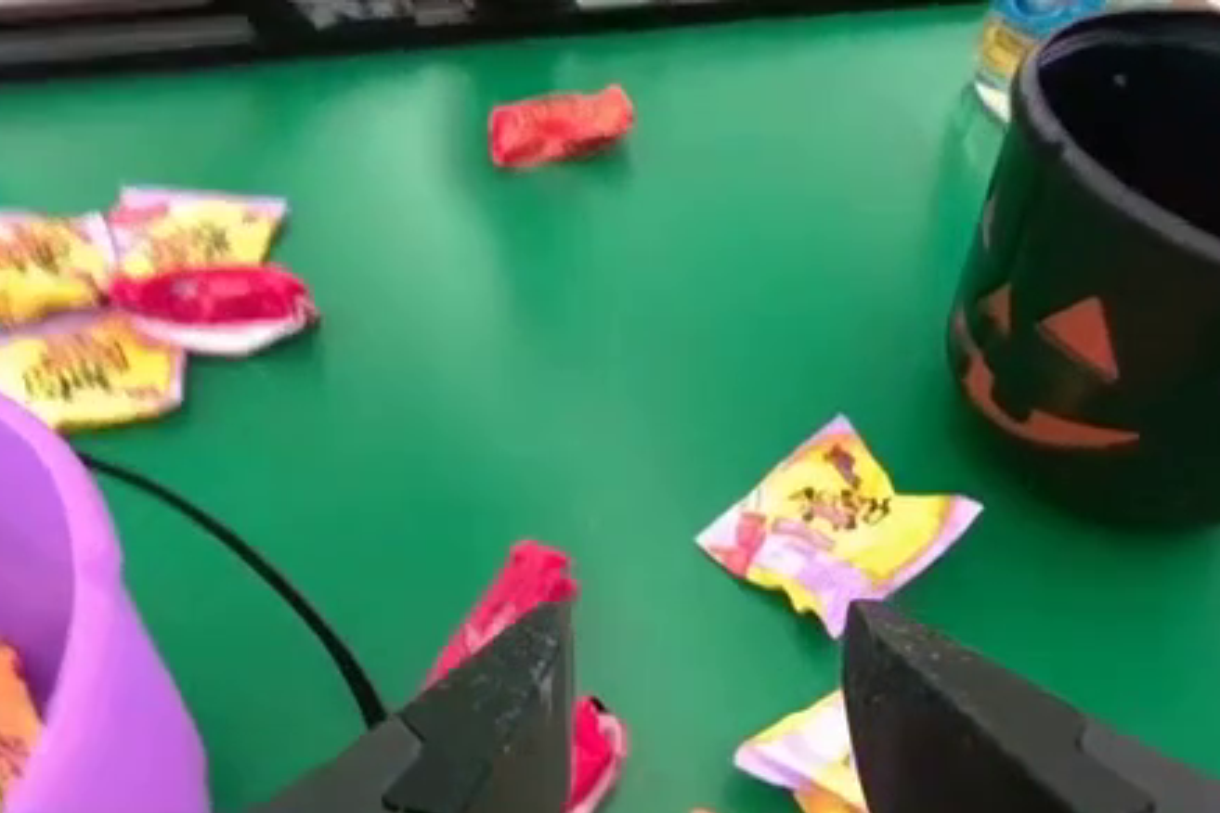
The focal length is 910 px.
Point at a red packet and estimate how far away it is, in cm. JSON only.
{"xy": [555, 126], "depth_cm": 48.3}
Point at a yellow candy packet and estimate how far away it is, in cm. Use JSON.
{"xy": [823, 538], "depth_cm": 32.3}
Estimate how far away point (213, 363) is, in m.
0.383
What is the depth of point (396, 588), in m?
0.321
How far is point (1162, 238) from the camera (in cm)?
25.0
